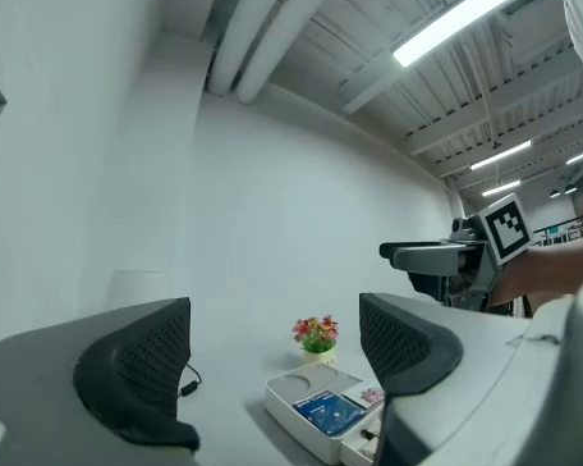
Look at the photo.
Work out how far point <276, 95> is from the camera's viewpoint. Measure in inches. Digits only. 58.0
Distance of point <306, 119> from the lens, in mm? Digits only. 1636
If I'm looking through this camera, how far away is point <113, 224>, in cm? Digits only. 60.4
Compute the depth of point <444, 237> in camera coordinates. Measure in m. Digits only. 3.448
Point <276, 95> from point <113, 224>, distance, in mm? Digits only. 1631
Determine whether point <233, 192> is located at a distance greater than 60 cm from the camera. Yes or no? Yes
